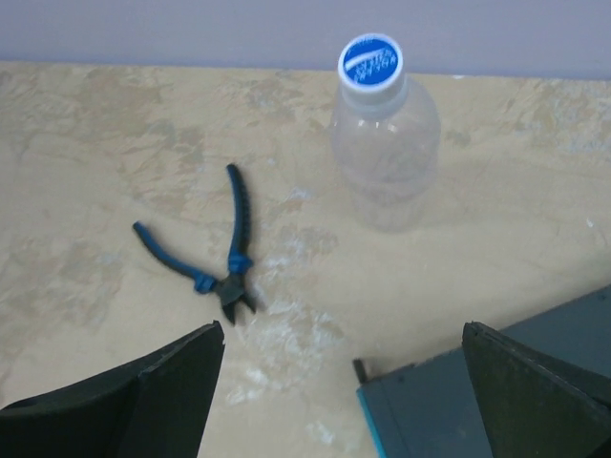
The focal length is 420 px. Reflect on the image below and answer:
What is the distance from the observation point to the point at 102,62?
52.1cm

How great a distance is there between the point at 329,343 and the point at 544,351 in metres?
0.168

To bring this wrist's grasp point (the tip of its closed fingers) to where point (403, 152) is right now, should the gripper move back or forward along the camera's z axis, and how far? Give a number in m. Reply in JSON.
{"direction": "forward", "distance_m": 0.075}

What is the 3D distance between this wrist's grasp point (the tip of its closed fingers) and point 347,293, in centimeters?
22.0

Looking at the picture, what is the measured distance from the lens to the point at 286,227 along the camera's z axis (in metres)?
0.396

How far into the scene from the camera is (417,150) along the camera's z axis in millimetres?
222

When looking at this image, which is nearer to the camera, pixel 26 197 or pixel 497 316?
pixel 497 316

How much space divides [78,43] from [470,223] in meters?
0.474

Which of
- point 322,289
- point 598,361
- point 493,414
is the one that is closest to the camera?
point 493,414

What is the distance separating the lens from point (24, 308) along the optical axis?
0.441 m

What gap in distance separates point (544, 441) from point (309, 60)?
0.419 metres

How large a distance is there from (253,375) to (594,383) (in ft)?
1.041

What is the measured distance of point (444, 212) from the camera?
14.27 inches

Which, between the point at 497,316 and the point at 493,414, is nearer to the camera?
the point at 493,414

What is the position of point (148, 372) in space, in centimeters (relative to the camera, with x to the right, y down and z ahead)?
(-3.5, 3.2, 9.6)

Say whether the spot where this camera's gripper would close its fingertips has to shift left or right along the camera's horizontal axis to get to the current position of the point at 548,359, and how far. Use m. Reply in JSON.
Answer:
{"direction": "right", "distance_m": 0.048}

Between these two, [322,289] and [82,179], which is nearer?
[322,289]

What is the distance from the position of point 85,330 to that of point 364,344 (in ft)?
0.881

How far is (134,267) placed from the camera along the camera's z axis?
42.4 cm

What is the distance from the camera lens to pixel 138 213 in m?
0.441

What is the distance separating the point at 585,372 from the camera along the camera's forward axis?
8.6 centimetres

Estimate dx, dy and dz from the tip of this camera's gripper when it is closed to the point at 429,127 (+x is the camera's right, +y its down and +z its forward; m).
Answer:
(0.053, -0.092, 0.070)

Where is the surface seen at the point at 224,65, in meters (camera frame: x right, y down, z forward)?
(-0.089, -0.183, 0.475)

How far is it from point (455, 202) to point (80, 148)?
1.341ft

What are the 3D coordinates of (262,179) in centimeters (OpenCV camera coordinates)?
(-4.2, -4.9, 41.8)

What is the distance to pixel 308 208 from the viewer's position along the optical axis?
396 mm

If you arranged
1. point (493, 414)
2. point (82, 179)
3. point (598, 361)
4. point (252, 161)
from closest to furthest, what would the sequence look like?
point (493, 414), point (598, 361), point (252, 161), point (82, 179)
